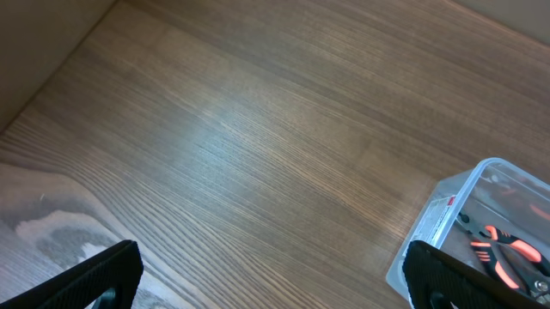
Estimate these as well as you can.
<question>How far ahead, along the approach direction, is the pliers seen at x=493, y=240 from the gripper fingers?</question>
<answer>206 millimetres</answer>
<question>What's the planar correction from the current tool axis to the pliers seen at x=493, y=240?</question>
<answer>right by 287 millimetres, down by 188 millimetres</answer>
